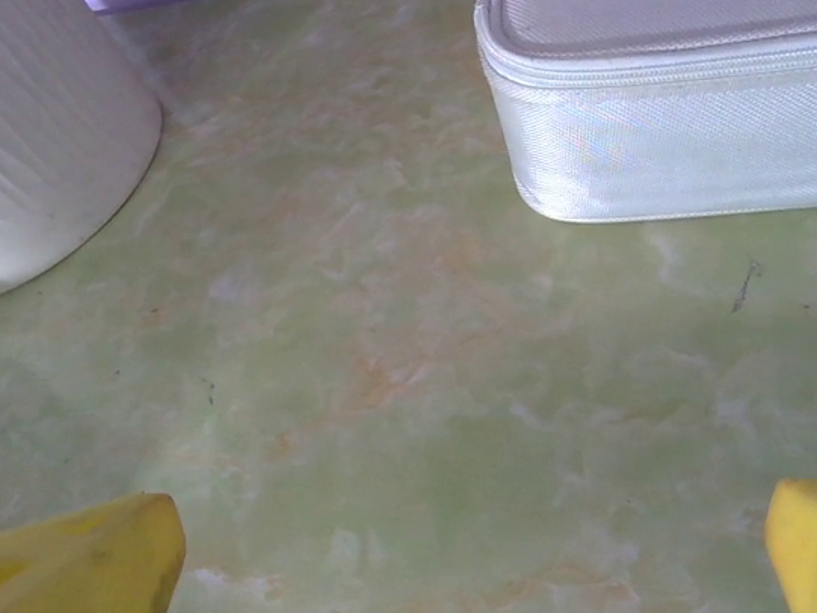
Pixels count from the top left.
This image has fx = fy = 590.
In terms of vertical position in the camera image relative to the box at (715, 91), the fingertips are further down.
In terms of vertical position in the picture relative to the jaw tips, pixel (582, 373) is further up.
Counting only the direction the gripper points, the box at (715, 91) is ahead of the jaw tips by 5.8 inches.
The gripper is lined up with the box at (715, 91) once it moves 3.5 inches right and 1.9 inches up.
